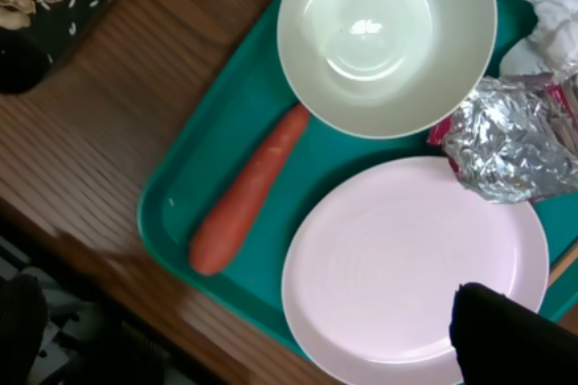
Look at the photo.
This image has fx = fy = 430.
**Question:** From where the fingers are now, what move reaches the bowl at [388, 21]? Give all three directions.
**Answer:** Right 88 millimeters / up 24 millimeters / forward 210 millimeters.

**Question:** State whether the black tray at [90, 0] appears left or right of the gripper.
**Answer:** Left.

**Question:** Distance from the jaw tips to the black tray at [90, 0] along the approach axis?
**Answer:** Around 212 millimeters.

